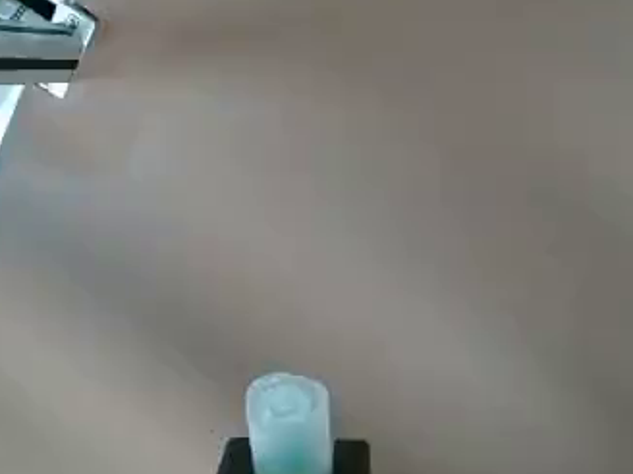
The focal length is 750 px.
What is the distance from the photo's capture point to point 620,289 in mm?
541

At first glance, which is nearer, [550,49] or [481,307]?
[550,49]

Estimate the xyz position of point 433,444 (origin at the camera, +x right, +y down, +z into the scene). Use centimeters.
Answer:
(9.7, 17.1, 61.9)

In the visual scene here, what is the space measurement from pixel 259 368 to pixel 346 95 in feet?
0.82

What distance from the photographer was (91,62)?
64.9 centimetres

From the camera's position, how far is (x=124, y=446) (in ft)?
2.39

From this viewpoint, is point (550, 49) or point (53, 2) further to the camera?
point (53, 2)

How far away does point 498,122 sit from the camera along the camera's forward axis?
0.54 metres

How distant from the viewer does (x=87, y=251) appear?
69.3 cm

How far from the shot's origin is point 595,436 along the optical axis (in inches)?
22.49

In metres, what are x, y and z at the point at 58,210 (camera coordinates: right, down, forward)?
(-0.236, -0.024, 0.694)

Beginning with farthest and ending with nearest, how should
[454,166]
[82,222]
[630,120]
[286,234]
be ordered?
1. [82,222]
2. [286,234]
3. [454,166]
4. [630,120]

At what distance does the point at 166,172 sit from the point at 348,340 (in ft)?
0.69

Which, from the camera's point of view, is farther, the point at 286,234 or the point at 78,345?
the point at 78,345

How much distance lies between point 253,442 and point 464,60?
1.502ft

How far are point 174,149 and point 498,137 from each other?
0.27 metres

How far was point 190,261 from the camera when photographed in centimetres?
65.9

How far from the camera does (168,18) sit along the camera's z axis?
0.61 meters

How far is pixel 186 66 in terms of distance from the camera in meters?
0.62

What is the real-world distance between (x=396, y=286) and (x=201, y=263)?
17.4 centimetres

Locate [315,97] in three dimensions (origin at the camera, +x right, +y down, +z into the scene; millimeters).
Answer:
(-1, -111, 587)

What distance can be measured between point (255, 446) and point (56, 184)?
0.61 m

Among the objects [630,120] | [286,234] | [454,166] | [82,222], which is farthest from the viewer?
[82,222]
